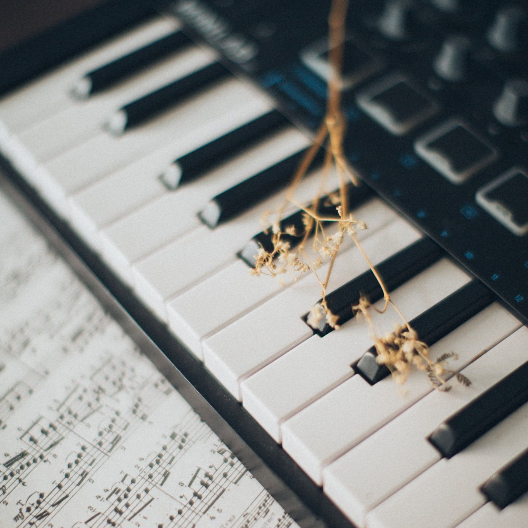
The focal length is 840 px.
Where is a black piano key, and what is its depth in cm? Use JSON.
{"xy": [433, 325], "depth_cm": 28.3}
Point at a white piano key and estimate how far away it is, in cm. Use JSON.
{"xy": [361, 409], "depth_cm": 27.0}
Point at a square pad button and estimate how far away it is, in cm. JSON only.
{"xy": [454, 151], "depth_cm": 31.6}
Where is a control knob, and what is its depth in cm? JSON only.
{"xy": [453, 58], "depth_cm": 33.3}
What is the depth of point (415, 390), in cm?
27.3
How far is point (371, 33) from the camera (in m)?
0.363
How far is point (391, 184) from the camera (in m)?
0.316
